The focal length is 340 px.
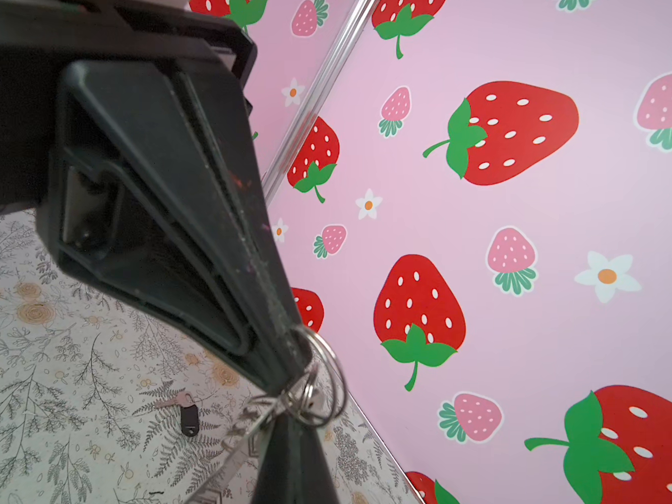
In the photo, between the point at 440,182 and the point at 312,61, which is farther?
the point at 312,61

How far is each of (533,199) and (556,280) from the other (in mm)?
119

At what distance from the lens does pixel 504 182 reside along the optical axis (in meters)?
0.586

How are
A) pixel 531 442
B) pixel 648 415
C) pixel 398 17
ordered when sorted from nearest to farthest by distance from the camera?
pixel 648 415 → pixel 531 442 → pixel 398 17

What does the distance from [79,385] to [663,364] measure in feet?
2.266

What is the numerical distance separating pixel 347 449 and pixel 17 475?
41.8 centimetres

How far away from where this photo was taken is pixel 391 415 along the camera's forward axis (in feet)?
2.114

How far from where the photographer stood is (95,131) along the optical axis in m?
0.070

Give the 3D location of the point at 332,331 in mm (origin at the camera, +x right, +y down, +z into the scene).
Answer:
(-12, 161, 745)

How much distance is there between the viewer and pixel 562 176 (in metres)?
0.541

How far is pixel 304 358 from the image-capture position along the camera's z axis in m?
0.085

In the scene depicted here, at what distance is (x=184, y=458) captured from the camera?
14.92 inches

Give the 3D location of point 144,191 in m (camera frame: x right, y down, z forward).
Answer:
(-0.043, -0.013, 0.071)

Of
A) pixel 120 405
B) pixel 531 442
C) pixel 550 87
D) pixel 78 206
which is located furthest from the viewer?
pixel 550 87

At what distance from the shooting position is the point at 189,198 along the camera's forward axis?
2.84 inches

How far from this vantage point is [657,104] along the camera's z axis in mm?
491

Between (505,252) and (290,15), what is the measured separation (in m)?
0.602

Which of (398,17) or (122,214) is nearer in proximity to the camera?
(122,214)

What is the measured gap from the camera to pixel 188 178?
73 millimetres

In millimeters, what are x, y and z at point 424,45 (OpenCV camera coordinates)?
(173, -393, 700)

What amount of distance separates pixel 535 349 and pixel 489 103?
0.382 metres

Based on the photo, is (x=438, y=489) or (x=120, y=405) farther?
(x=438, y=489)

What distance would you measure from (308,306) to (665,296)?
1.882 ft
